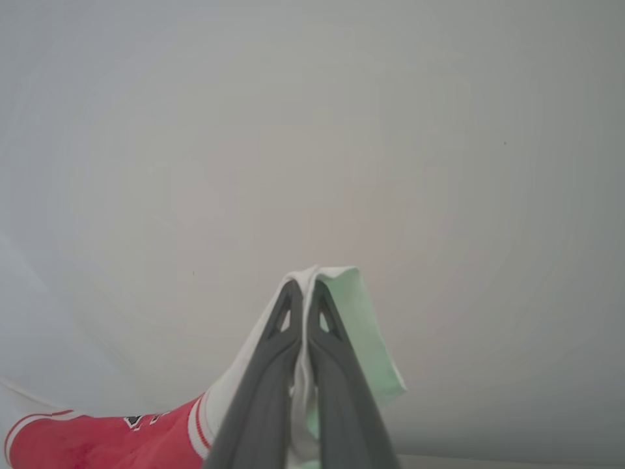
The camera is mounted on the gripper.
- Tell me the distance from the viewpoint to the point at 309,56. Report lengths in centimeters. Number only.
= 39
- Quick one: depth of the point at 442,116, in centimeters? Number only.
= 38
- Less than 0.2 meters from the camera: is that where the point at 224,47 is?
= no
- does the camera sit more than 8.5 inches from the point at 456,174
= yes
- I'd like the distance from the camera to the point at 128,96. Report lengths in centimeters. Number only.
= 48
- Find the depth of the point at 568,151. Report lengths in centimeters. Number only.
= 35
